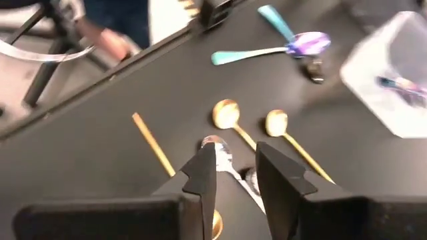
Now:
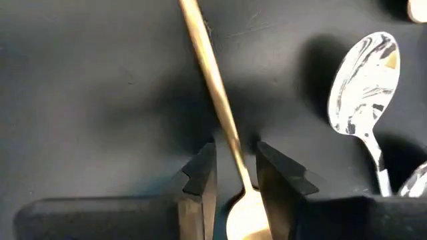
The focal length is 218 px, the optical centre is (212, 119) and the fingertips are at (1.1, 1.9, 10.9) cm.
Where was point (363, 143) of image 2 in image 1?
[231, 173]
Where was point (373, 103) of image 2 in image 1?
[228, 158]
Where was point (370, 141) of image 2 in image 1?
[233, 171]
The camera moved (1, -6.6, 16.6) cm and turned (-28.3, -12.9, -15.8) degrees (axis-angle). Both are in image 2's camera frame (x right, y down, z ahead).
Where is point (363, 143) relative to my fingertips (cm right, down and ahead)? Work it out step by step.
Same point in image 1: (231, 173)
Lens distortion: small
With the camera's turn undone = (231, 173) rotated by (28.3, 12.9, 15.8) degrees = (282, 75)
Parallax in x = 282 − 363 = -81 px
Pixels from centre = 282 − 212 = 70 px
Depth = (focal length × move right − pixels from centre × move ahead) ÷ parallax = (218 × 1 − 70 × 16.6) ÷ (-81) = (218 − 1162) ÷ (-81) = -944 ÷ (-81) = 11.7 cm
Right of the camera ≈ 8.3 cm
Down from the camera ≈ 1.3 cm
Offset = (right, down, depth) − fingertips = (8.3, 1.3, 11.7) − (1.1, 1.9, 10.9) = (7.2, -0.6, 0.8) cm
Would closing now pinch that exact spot? no
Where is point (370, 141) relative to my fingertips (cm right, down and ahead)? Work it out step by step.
Same point in image 1: (233, 171)
Lens distortion: small
With the camera's turn undone = (233, 171) rotated by (28.3, 12.9, 15.8) degrees = (284, 73)
Parallax in x = 284 − 370 = -86 px
Pixels from centre = 284 − 212 = 72 px
Depth = (focal length × move right − pixels from centre × move ahead) ÷ parallax = (218 × 1 − 72 × 16.6) ÷ (-86) = (218 − 1195.2) ÷ (-86) = -977.2 ÷ (-86) = 11.4 cm
Right of the camera = (x − centre x) × depth ÷ focal length = (370 − 212) × 11.4 ÷ 218 = 8.3 cm
Down from the camera = (y − centre y) × depth ÷ focal length = (141 − 119) × 11.4 ÷ 218 = 1.2 cm
Offset = (right, down, depth) − fingertips = (8.3, 1.2, 11.4) − (1.1, 1.9, 10.9) = (7.2, -0.7, 0.5) cm
Would closing now pinch that exact spot? no
